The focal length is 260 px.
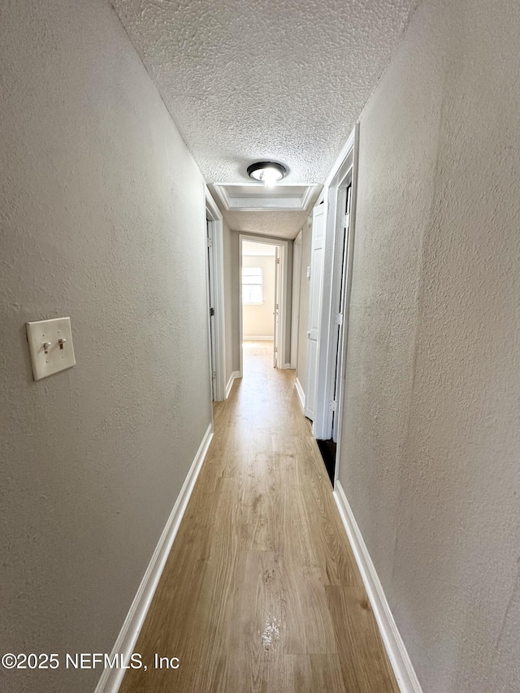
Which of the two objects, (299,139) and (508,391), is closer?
(508,391)

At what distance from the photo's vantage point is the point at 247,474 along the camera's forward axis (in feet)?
6.20

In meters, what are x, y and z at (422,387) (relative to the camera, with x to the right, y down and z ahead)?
(0.51, 0.13, 0.80)

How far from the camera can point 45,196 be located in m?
0.58

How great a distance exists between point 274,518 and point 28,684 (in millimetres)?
1152

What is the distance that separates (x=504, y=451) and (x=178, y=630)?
130 centimetres

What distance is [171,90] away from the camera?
1.15 meters

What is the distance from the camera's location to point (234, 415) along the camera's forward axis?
282 centimetres

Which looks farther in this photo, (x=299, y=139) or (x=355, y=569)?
(x=299, y=139)

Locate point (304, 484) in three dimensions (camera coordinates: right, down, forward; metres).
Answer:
(0.31, 0.96, 1.79)

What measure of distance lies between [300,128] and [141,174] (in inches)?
36.7

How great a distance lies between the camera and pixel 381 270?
109 cm

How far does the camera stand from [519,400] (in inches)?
19.6

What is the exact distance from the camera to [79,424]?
703 mm

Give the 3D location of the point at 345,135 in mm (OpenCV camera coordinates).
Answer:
(487, -1200, 1463)

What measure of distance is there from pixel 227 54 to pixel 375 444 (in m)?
1.66

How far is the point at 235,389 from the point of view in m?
3.58

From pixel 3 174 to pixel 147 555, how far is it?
1372 millimetres

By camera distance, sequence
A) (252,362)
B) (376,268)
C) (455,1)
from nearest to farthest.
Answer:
(455,1) → (376,268) → (252,362)

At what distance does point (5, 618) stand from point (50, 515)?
169mm

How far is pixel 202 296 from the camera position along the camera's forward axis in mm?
2037

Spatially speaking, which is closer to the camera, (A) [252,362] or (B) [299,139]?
(B) [299,139]

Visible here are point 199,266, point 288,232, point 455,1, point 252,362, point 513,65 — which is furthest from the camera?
point 252,362
